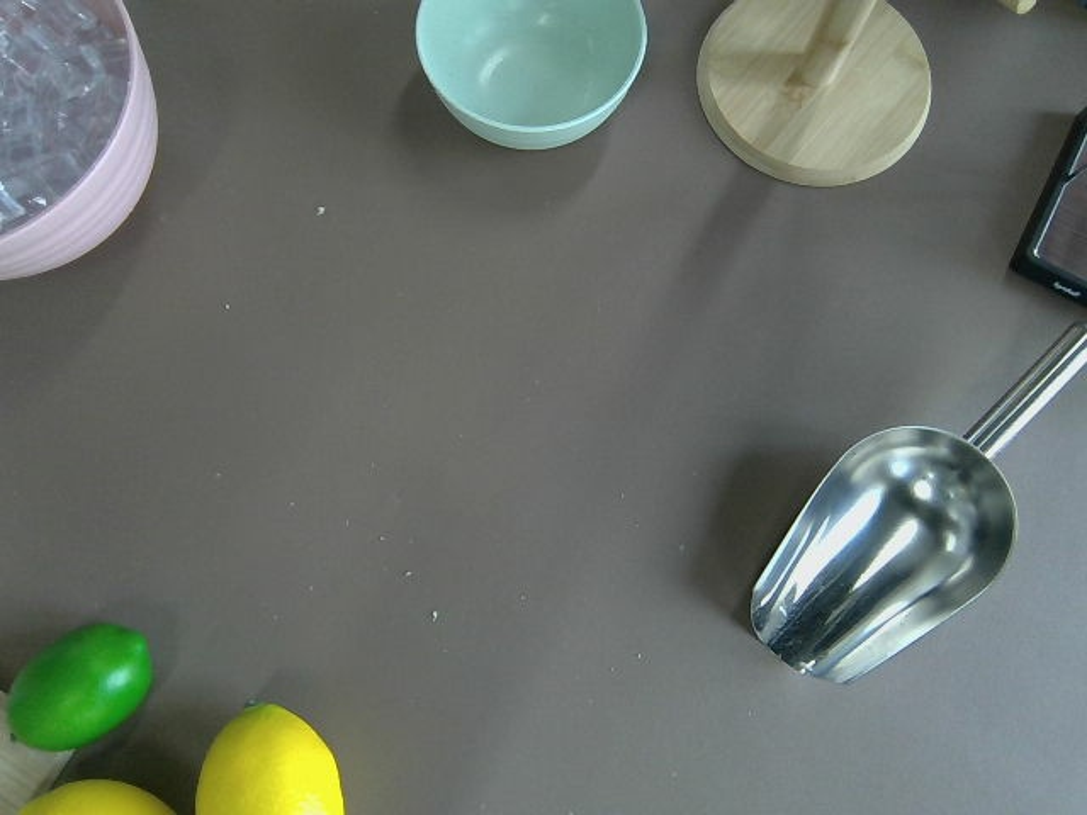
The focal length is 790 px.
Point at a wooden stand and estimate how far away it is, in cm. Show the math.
Pixel: (812, 85)
Endpoints: (698, 93), (929, 93)
Apparent size = 929 − 698 = 231 px
Actual size ≈ 14.7 cm
Depth = focal length × actual size ÷ apparent size = 790 × 14.7 ÷ 231 = 50.3 cm
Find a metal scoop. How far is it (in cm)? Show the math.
Pixel: (904, 533)
Endpoints: (887, 430), (991, 579)
Apparent size = √((991 − 887)² + (579 − 430)²) = 182 px
Actual size ≈ 9.0 cm
Depth = focal length × actual size ÷ apparent size = 790 × 9.0 ÷ 182 = 39.1 cm
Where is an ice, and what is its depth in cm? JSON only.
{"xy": [61, 58], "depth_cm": 44.4}
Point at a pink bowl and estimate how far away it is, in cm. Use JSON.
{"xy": [85, 216], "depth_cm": 40.8}
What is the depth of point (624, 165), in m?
0.50
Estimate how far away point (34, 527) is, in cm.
44.0
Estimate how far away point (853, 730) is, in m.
0.42
